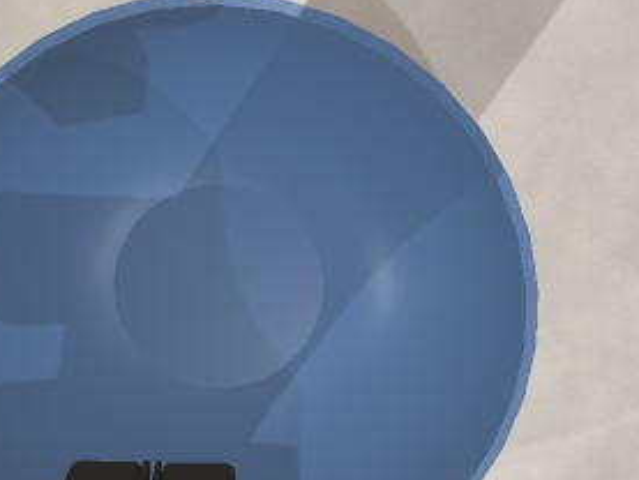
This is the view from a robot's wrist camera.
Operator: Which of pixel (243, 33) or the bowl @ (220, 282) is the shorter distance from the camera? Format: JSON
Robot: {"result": "pixel (243, 33)"}
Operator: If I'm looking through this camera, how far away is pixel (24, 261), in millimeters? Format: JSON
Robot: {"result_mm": 226}
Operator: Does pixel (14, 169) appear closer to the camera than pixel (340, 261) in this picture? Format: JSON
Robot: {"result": true}
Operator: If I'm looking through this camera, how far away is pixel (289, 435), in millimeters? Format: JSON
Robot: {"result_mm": 250}
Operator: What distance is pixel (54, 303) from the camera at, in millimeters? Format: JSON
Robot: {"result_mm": 236}
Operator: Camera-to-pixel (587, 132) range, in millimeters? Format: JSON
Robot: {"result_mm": 254}
